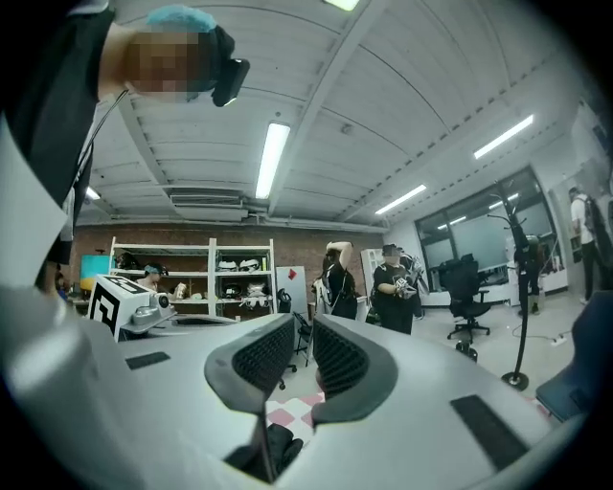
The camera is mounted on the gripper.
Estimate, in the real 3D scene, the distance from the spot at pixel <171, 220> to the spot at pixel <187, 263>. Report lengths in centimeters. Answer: A straight line from the spot at pixel <171, 220> to the spot at pixel <187, 263> would be 100.3 centimeters long.
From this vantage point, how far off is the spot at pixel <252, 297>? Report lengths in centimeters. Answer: The spot at pixel <252, 297> is at a depth of 220.2 centimeters.
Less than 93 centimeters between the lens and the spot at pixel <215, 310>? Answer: No
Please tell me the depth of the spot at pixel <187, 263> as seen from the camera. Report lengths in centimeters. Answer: The distance from the camera to the spot at pixel <187, 263> is 245.3 centimeters.
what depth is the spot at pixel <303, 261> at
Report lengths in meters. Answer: Measured from the camera, the spot at pixel <303, 261> is 3.376 meters away.
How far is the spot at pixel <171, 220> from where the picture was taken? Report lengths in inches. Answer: The spot at pixel <171, 220> has a depth from the camera of 95.1 inches.
